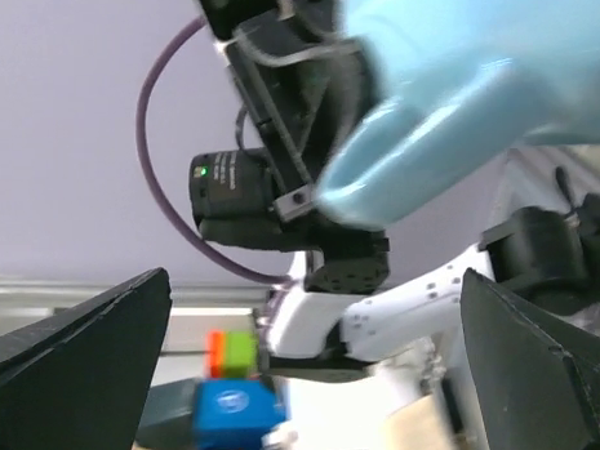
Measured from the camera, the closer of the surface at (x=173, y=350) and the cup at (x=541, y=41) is the cup at (x=541, y=41).
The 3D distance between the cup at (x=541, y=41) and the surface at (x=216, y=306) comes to 28.9 in.
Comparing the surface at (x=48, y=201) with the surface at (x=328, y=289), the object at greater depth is the surface at (x=48, y=201).
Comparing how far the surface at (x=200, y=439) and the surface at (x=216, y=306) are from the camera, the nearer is the surface at (x=216, y=306).
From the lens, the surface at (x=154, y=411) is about 102.5 in away.
